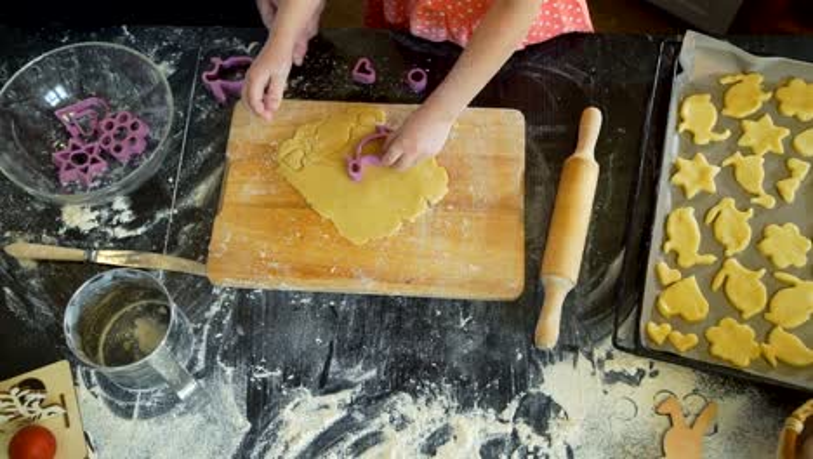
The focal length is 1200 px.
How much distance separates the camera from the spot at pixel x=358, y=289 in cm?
Approximately 158 centimeters.
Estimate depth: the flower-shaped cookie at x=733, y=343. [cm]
153 centimeters, roughly.
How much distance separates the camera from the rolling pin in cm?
Maybe 158 centimeters.
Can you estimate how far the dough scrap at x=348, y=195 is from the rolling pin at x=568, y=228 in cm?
Roughly 30 centimeters.
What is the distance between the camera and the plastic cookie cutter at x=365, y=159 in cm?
163 centimeters from the camera.
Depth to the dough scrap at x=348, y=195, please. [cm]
163 centimeters from the camera.
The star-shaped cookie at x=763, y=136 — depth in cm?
It's about 164 centimeters away.
